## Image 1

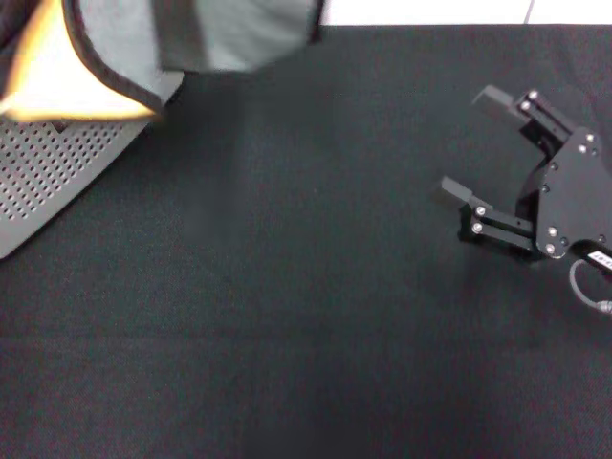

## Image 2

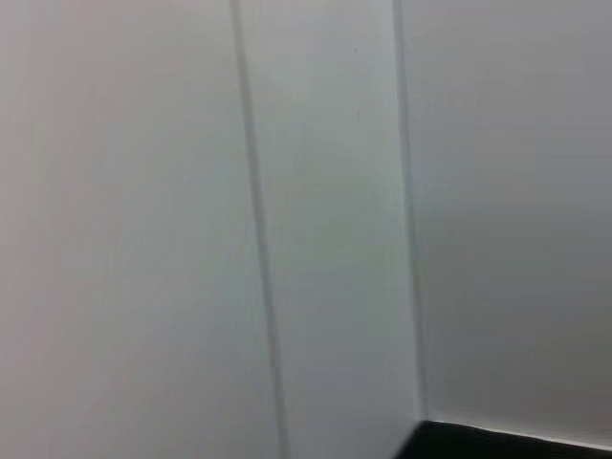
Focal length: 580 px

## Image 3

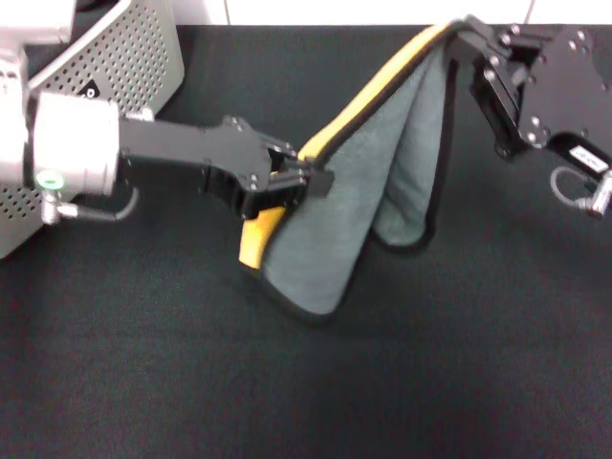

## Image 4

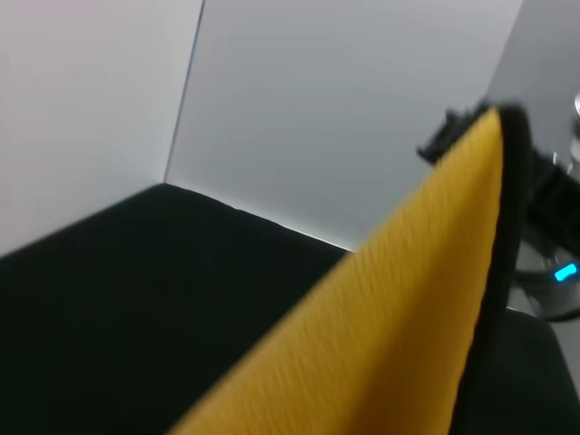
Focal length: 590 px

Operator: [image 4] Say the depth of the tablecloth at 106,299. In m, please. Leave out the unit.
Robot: 0.553
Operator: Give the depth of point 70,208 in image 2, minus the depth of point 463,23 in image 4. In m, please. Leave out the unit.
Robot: -0.350
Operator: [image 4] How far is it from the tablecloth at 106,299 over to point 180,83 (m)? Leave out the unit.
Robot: 0.378
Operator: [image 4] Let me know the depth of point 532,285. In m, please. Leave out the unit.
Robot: 0.460
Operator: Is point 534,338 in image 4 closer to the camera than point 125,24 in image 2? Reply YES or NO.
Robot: NO.
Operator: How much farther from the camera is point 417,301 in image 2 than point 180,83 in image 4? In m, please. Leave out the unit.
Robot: 0.127
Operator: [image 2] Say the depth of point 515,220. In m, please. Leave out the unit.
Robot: 0.860
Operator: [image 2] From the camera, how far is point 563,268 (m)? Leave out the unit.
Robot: 0.841
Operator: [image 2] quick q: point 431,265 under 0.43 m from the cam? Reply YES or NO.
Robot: NO.
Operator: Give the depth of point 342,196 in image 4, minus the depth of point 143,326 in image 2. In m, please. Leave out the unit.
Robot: 0.380
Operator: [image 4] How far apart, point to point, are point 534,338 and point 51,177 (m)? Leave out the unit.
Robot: 0.596
